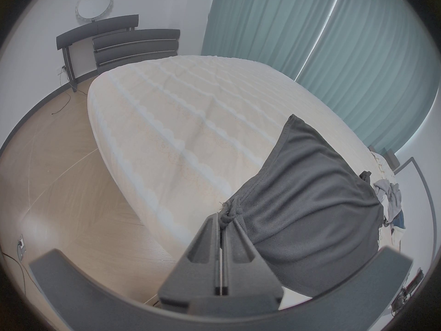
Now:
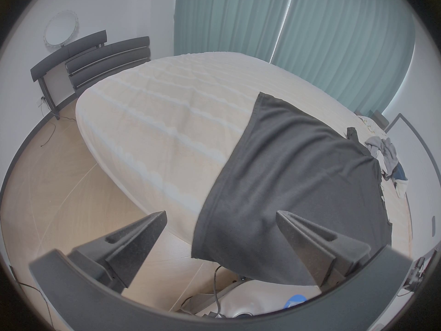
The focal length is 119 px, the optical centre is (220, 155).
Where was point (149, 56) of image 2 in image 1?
[176, 49]
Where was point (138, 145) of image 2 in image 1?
[139, 154]
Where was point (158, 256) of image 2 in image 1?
[141, 253]
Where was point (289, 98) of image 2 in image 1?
[310, 125]
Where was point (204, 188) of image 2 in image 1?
[201, 222]
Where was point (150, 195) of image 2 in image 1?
[142, 213]
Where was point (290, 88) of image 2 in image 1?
[312, 114]
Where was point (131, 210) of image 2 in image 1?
[125, 201]
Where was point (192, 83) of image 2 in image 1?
[212, 90]
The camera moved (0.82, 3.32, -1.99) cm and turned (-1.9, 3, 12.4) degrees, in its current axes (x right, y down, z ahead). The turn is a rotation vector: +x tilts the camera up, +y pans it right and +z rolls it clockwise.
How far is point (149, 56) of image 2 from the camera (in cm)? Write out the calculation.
Same point in image 1: (176, 49)
Lens distortion: too large to triangulate
Estimated depth ≈ 135.4 cm
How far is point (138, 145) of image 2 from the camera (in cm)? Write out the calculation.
Same point in image 1: (139, 154)
Lens distortion: too large to triangulate
Estimated depth ≈ 16.1 cm
